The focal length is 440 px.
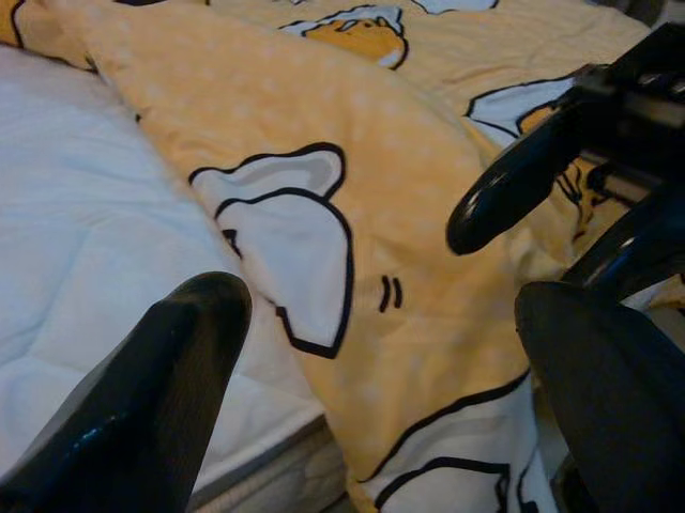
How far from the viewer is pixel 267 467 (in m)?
0.263

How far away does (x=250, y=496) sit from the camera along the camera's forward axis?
0.273 metres

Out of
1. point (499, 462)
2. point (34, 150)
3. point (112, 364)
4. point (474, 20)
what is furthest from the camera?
point (474, 20)

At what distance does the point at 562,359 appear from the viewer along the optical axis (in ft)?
0.275

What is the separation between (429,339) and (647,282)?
0.158 metres

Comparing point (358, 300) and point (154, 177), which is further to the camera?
point (154, 177)

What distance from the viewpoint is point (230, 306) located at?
0.090m

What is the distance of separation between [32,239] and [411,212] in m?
0.243

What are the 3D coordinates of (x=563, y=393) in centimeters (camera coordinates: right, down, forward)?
(4.2, 2.6, 8.3)

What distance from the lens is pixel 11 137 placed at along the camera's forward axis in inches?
13.21

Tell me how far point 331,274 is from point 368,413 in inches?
3.38

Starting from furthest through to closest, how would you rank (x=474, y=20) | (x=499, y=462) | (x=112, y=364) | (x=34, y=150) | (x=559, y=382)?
(x=474, y=20), (x=34, y=150), (x=499, y=462), (x=559, y=382), (x=112, y=364)

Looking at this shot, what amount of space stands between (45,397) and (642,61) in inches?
12.08

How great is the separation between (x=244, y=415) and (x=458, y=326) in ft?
0.463

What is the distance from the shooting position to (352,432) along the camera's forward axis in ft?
0.827

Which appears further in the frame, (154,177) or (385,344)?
(154,177)

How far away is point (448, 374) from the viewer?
0.272 meters

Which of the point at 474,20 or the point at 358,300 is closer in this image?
the point at 358,300

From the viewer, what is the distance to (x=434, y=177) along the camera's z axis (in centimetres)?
28.6

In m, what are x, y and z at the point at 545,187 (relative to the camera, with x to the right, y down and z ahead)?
(0.077, -0.027, 0.167)

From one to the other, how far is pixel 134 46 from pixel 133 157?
4.02 inches

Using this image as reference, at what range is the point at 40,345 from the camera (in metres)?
0.237

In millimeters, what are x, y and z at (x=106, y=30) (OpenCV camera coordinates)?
(-200, -190, 357)
